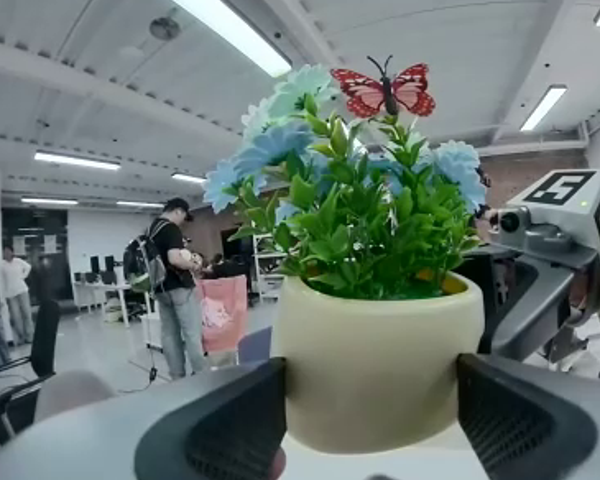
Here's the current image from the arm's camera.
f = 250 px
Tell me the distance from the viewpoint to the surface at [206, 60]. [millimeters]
Roughly 2597 millimeters
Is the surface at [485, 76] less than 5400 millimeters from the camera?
Yes
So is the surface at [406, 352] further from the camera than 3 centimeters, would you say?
Yes
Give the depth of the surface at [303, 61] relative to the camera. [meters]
Roughly 2.605 meters
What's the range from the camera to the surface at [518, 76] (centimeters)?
Roughly 196.8 centimeters
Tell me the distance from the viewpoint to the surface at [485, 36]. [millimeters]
Roughly 1615 millimeters
